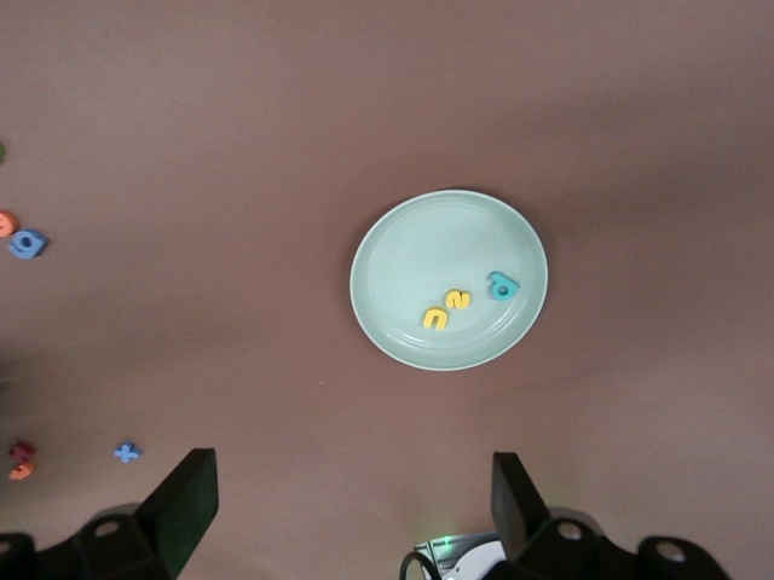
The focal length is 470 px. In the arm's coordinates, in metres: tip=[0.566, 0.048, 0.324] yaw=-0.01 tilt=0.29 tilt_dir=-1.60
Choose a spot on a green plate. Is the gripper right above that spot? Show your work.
Green plate: at (442, 242)
Going straight down, the gripper lands at: (376, 226)
Gap right in the image ≈ 0.065 m
Gap up in the image ≈ -0.021 m
Image right, in the arm's axes = (cos(yaw), sin(yaw)) = (cos(-0.01), sin(-0.01)) = (1.000, -0.010)
Image up, in the arm's axes = (-sin(yaw), cos(yaw)) = (0.010, 1.000)
Move = gap right × image right + gap up × image up = 0.065 × (1.000, -0.010) + (-0.021) × (0.010, 1.000) = (0.065, -0.022) m
Target = tip + move = (0.566, 0.048) + (0.065, -0.022) = (0.631, 0.026) m
Distance to move = √(0.065² + (-0.022)²) = 0.069 m
Lined up (within 0.02 m)? 0.069 ≥ 0.02, so no
